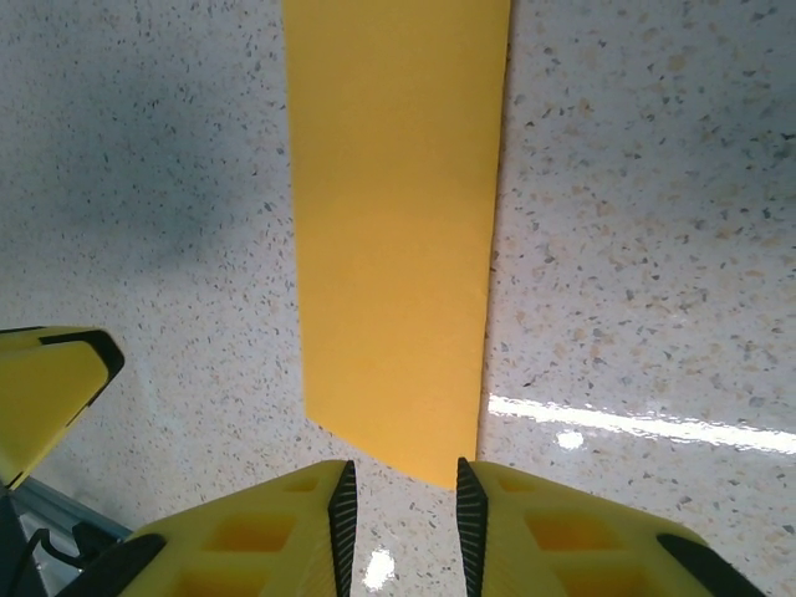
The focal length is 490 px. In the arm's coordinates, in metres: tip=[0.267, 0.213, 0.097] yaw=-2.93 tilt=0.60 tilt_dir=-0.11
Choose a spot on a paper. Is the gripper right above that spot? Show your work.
Paper: at (396, 81)
Spot straight below the gripper: (549, 341)
Error right in the picture ≈ -0.059 m
Error up in the picture ≈ 0.087 m
Picture right, in the arm's axes = (cos(yaw), sin(yaw)) = (cos(-2.93), sin(-2.93)) = (-0.978, -0.210)
Picture up, in the arm's axes = (-sin(yaw), cos(yaw)) = (0.210, -0.978)
Move = error right × picture right + error up × picture up = -0.059 × (-0.978, -0.210) + 0.087 × (0.210, -0.978) = (0.076, -0.073) m
Target = tip + move = (0.267, 0.213) + (0.076, -0.073) = (0.343, 0.140) m
Distance to move = √(0.076² + (-0.073)²) = 0.105 m
Lined up (within 0.02 m)? 0.105 ≥ 0.02, so no
